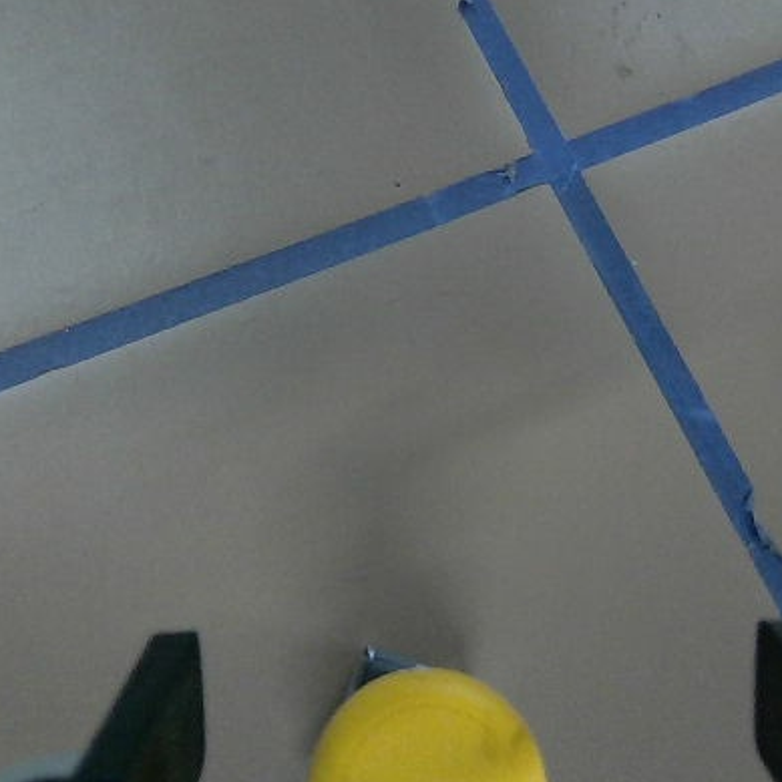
Q1. Exercise: find the lateral displacement from the fingertips to the yellow cap near [429, 732]. Measure in centimetres.
A1. 0.8 cm left

Q2. Estimate the camera's range to the yellow cap near [429, 732]. Measure in centimetres.
A2. 14.9 cm

